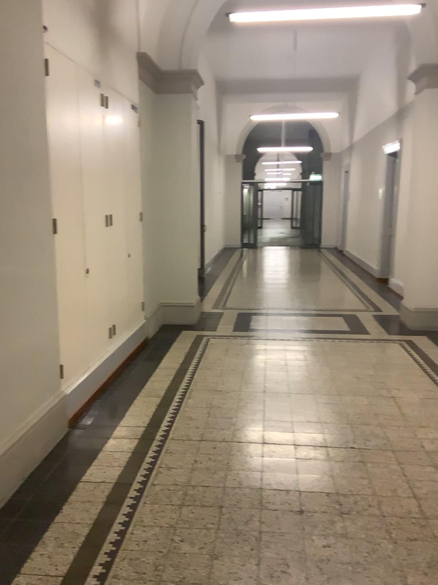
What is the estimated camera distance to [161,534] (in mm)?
2712

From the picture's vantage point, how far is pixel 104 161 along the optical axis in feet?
15.6

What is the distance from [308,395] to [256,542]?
203 cm

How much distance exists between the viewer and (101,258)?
4.77m

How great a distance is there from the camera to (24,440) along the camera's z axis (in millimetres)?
3208

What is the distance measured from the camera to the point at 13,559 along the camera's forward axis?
2503 mm

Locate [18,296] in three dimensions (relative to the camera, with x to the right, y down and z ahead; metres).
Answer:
(-1.09, 0.02, 3.17)

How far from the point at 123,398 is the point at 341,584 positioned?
2504 millimetres

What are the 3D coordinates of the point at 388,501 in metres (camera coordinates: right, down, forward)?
(0.87, 1.07, 3.03)

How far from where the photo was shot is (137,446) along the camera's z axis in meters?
3.68

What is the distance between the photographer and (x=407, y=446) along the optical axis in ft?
12.1

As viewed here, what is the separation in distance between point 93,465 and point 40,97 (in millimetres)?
2166

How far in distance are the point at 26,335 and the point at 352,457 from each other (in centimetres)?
205

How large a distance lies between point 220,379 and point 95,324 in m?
1.15

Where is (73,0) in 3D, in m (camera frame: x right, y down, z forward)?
(-1.01, -2.02, 4.03)

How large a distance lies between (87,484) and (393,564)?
161 cm

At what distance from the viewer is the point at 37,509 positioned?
2891 mm

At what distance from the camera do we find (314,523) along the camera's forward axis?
281 centimetres
